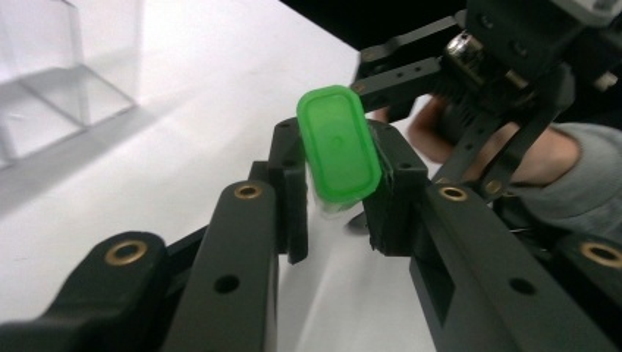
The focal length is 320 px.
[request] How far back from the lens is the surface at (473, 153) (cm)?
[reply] 15.1 cm
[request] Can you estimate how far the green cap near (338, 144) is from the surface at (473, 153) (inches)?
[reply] 3.7 in
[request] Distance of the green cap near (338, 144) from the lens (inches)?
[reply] 3.4 in
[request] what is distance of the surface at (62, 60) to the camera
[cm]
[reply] 17.1 cm
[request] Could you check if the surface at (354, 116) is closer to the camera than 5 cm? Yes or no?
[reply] no
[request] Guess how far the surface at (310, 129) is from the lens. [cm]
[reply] 8.8 cm
